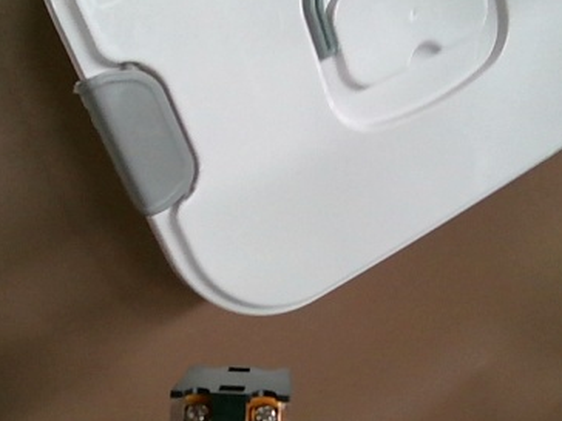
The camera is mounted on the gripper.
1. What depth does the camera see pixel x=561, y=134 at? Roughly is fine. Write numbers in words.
three hundred eighty-eight millimetres
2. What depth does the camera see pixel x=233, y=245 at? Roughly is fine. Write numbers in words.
two hundred ninety-six millimetres
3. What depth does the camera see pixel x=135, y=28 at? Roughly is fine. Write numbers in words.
two hundred fifty-six millimetres
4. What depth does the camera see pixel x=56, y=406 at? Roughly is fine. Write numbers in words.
four hundred twenty-three millimetres
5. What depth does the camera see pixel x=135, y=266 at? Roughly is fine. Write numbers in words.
four hundred thirty-two millimetres
